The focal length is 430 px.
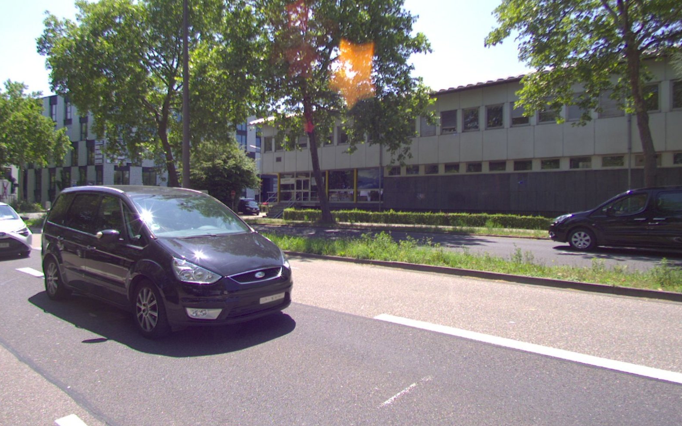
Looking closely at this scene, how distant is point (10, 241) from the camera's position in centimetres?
1103

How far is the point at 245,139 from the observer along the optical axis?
253 feet

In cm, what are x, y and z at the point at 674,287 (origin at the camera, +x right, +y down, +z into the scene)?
(496, 107, 687)

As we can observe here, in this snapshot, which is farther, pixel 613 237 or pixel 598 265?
pixel 613 237

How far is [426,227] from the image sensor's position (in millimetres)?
20719

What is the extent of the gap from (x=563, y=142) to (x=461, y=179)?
639 centimetres

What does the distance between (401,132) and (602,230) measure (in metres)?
10.3

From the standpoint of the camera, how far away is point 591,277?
7.65m

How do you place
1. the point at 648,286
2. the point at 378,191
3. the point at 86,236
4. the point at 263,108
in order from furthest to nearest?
the point at 378,191, the point at 263,108, the point at 648,286, the point at 86,236

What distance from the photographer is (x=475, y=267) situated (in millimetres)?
8664

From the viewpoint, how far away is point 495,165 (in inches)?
1174

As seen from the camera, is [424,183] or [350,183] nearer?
[424,183]

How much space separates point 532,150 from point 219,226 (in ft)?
78.7

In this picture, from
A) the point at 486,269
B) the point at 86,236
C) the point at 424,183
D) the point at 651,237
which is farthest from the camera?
the point at 424,183

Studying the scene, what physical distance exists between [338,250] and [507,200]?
64.2ft

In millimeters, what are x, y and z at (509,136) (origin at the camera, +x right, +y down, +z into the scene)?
(10151, -4538, 26771)

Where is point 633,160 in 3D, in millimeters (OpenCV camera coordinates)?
(15164, -2708, 23553)

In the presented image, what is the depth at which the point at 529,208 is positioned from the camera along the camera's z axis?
26.7 m

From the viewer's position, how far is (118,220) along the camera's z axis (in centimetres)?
517

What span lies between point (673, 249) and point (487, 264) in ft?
19.2

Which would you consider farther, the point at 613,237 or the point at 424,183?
the point at 424,183

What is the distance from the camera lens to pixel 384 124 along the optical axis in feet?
64.7

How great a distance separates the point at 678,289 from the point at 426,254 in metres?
4.26
